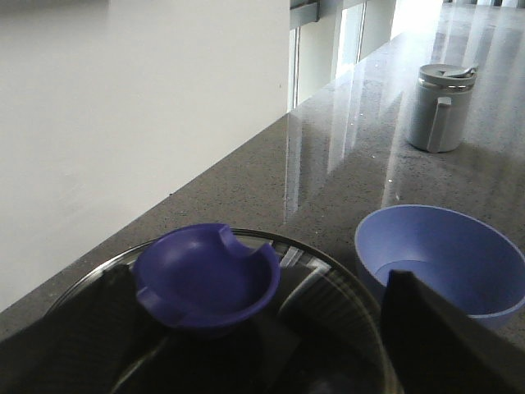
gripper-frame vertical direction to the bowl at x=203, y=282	down
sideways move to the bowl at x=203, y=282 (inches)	1 left
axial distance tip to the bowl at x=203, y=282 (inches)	2
